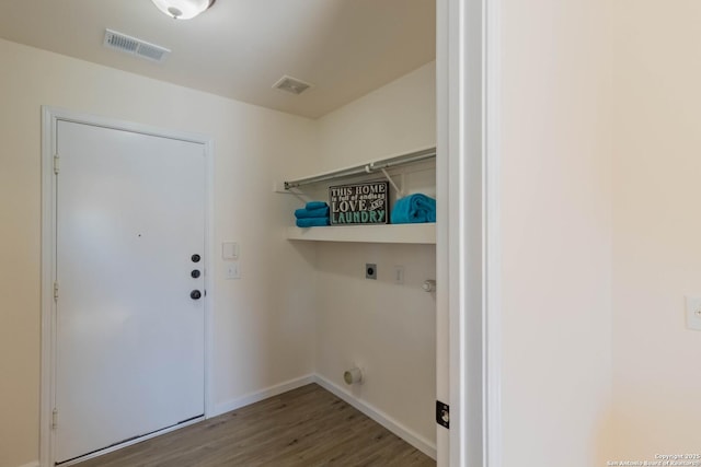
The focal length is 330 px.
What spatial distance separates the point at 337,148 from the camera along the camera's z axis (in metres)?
2.83

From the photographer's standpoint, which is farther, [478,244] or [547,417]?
[547,417]

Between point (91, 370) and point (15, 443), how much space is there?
0.45 meters

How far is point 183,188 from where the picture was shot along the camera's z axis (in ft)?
7.64

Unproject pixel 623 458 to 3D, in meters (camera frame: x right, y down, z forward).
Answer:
(1.01, 0.84, 1.21)

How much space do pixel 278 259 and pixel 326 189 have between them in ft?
2.43

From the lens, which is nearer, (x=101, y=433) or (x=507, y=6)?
(x=507, y=6)

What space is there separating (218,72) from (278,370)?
92.0 inches

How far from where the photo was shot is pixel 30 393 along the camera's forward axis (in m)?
1.82

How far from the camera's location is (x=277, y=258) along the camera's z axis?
2.80 m

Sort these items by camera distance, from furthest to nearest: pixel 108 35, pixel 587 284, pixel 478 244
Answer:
pixel 108 35 → pixel 587 284 → pixel 478 244

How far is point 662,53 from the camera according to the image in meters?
1.14

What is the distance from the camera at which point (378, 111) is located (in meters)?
2.42

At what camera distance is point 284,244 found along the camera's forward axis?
112 inches

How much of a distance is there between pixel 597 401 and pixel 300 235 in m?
2.11

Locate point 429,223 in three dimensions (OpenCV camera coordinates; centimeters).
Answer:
(42, -5, 173)

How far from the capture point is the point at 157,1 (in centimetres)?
138

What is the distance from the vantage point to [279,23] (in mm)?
1641

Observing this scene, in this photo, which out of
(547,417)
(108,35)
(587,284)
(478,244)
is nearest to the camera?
(478,244)

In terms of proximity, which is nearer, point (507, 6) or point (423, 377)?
point (507, 6)

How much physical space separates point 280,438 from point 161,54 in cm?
253

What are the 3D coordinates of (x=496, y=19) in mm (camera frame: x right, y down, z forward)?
(312, -458, 694)

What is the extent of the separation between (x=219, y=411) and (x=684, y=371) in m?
2.66
